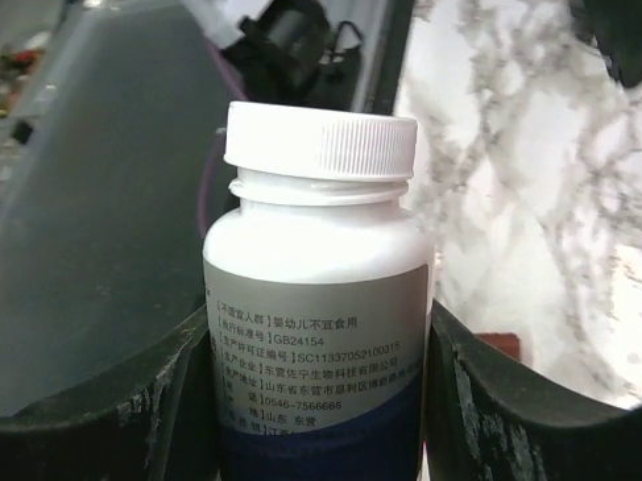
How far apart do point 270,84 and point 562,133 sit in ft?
0.82

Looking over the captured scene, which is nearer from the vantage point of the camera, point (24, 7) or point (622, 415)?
point (622, 415)

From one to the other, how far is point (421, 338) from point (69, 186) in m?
0.66

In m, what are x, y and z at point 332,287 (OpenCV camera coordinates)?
(0.002, 0.008, 0.092)

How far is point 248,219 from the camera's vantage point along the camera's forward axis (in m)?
0.10

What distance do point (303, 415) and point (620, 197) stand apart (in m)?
0.37

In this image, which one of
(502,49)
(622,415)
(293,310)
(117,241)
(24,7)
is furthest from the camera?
(24,7)

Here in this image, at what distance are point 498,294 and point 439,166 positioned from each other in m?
0.13

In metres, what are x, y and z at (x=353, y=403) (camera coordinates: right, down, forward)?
(0.006, 0.031, 0.098)

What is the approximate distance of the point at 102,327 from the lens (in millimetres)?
526

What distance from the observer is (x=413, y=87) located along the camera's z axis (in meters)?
0.52

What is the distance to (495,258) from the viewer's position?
15.80 inches

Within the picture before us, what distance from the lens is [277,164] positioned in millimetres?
93

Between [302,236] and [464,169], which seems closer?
[302,236]

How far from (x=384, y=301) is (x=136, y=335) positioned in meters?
0.46

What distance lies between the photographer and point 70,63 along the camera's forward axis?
81.6 centimetres

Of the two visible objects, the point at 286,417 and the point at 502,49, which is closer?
the point at 286,417

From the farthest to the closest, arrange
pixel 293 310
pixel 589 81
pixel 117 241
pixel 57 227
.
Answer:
pixel 57 227 > pixel 117 241 > pixel 589 81 > pixel 293 310

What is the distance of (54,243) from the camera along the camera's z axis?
2.035 feet

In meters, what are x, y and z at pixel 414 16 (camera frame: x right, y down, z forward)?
(0.104, -0.249, 0.568)

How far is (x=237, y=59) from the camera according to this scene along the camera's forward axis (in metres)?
0.44

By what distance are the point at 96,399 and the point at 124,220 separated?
54.4cm

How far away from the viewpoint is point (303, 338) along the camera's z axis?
0.310 feet
